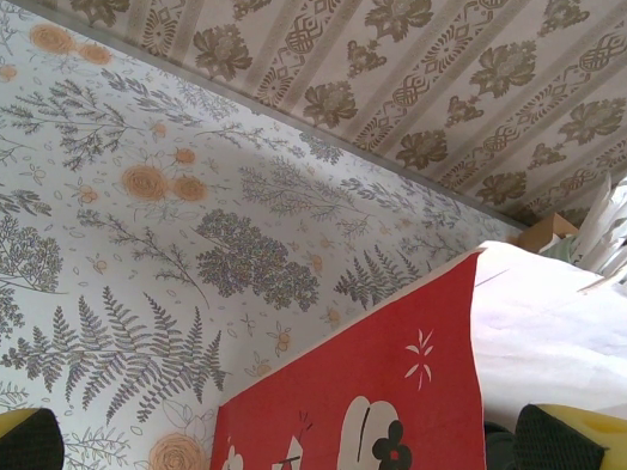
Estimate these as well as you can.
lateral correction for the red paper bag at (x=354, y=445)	right
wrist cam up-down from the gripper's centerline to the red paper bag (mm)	down by 70
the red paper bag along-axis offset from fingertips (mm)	59
